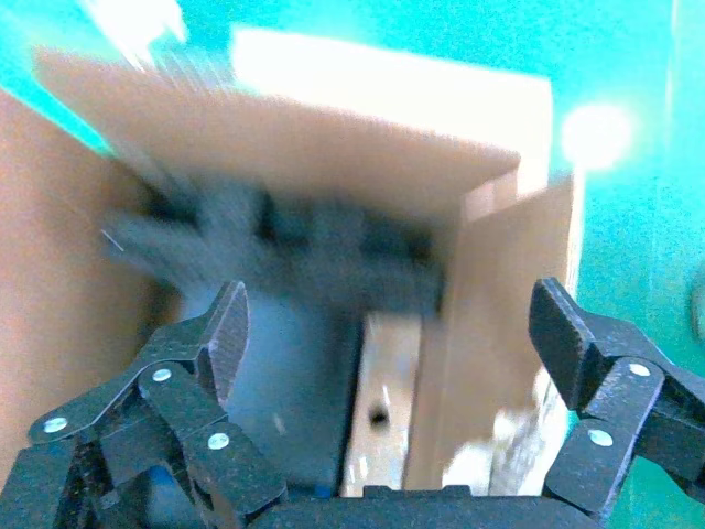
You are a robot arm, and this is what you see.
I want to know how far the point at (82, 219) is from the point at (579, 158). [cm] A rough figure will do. It comes to 39 centimeters.
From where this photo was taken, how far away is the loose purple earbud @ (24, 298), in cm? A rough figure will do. The camera can't see the loose purple earbud from here.
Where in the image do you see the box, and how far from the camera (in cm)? (382, 411), 40 centimeters
